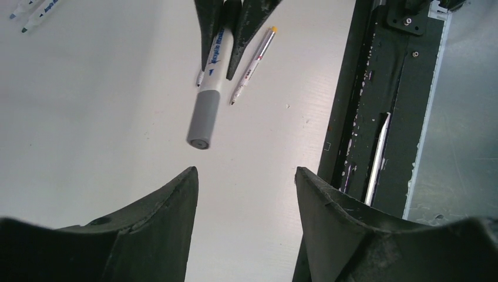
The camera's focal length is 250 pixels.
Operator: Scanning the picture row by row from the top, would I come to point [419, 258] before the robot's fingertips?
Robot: No.
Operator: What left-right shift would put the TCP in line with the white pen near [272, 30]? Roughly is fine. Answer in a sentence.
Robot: The horizontal offset in the image from the tool tip to the white pen near [272, 30] is 4 centimetres right.
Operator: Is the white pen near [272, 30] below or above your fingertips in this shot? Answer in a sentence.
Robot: In the shot, the white pen near [272, 30] is above the fingertips.
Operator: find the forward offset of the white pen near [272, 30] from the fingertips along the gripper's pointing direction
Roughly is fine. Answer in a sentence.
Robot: The forward distance from the fingertips along the approach axis to the white pen near [272, 30] is 29 centimetres.
